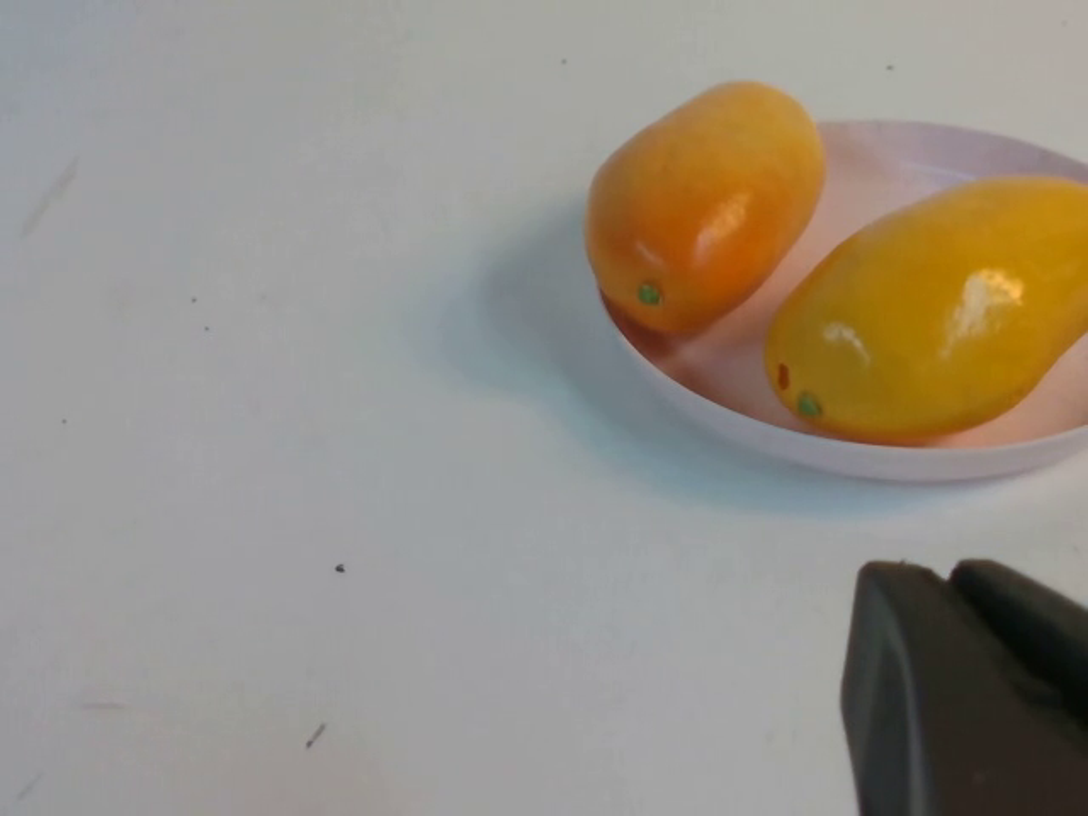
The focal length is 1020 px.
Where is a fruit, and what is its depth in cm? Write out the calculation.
Pixel: (704, 199)
Edge pixels: (637, 135), (772, 270)
Apparent span = √((772 - 637)² + (270 - 135)²) = 191 px
True span ≈ 6.1 cm
Distance = focal length × true span / apparent span = 1020 × 6.1 / 191 = 32.6 cm
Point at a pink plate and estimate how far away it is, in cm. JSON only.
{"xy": [886, 165], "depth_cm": 39.7}
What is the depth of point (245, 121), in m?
0.510
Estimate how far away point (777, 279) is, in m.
0.358
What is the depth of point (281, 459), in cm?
32.1
